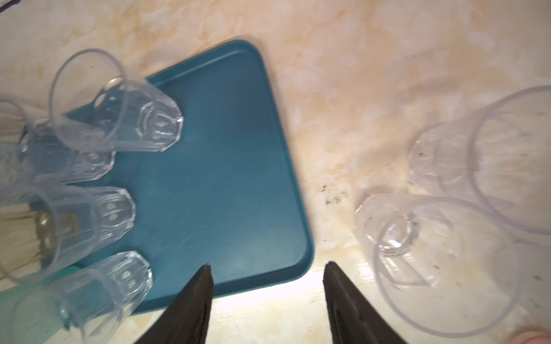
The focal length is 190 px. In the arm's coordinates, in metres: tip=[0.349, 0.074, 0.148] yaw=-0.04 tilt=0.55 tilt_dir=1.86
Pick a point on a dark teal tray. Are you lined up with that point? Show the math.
Dark teal tray: at (215, 191)
Going straight down, the gripper lands at: (292, 219)
Error right in the image: about -0.097 m
Error up in the image: about 0.029 m
Image right, in the arm's axes = (cos(yaw), sin(yaw)) = (cos(-0.04), sin(-0.04)) = (0.999, -0.040)
Image up, in the arm's axes = (-sin(yaw), cos(yaw)) = (0.040, 0.999)
Move = error right * image right + error up * image up = -0.097 * (0.999, -0.040) + 0.029 * (0.040, 0.999) = (-0.096, 0.033) m
Target = tip + move = (0.349, 0.074) + (-0.096, 0.033) = (0.253, 0.107) m
Distance to move = sqrt((-0.096)^2 + 0.033^2) = 0.102 m
Lined up (within 0.02 m)? 0.102 >= 0.02, so no
